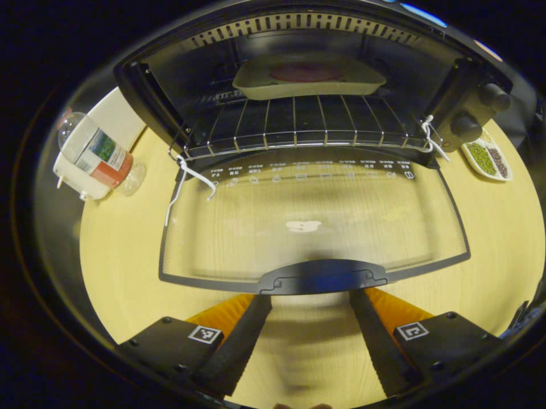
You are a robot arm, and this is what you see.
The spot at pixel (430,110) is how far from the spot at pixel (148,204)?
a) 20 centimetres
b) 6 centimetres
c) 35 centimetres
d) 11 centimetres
c)
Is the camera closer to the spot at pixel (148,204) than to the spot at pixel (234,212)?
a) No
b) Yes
a)
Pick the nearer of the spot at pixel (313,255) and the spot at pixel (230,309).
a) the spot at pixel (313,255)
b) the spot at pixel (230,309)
b)
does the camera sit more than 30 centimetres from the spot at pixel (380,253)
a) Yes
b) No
b)
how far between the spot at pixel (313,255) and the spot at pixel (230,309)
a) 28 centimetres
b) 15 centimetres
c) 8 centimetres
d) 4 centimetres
c)
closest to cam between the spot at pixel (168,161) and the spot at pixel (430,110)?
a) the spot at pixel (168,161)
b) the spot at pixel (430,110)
b)
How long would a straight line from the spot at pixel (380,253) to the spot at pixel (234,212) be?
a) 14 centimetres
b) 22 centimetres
a)
